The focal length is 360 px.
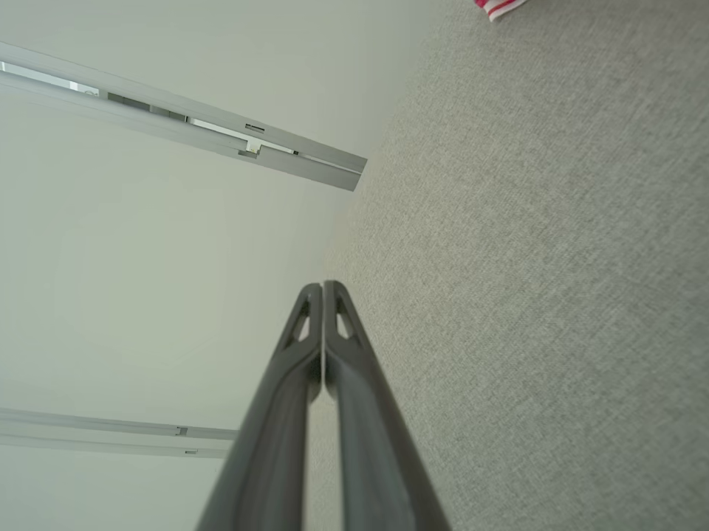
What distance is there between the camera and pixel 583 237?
0.529 ft

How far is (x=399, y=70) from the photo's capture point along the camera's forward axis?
645 mm

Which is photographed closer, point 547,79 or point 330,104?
point 547,79

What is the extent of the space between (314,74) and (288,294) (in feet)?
1.631

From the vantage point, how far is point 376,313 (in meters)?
0.300

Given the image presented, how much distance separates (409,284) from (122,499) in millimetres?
1452

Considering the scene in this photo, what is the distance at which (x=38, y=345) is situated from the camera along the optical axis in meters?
0.860

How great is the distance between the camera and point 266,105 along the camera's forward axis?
639mm

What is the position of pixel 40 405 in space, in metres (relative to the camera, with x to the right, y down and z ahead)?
(-0.949, 0.427, 0.983)

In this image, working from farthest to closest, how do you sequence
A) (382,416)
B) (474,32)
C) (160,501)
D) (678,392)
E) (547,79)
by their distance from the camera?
(160,501), (474,32), (547,79), (678,392), (382,416)

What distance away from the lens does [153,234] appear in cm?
74.6

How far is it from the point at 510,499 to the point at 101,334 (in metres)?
1.020

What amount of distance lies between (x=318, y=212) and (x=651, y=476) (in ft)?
2.317

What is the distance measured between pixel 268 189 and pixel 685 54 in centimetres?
67.0

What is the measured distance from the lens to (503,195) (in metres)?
0.205

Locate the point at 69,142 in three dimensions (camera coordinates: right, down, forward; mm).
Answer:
(-526, -228, 606)

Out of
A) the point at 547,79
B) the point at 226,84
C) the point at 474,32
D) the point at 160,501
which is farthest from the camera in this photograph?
the point at 160,501

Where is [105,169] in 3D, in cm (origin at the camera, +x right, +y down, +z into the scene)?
(-48.0, -18.5, 64.7)

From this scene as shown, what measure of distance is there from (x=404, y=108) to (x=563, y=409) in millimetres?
291

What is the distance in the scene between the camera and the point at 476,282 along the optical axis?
0.685ft

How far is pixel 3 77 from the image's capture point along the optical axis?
0.526m

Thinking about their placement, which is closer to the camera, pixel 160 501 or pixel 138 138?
pixel 138 138

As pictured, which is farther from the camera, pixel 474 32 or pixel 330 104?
pixel 330 104
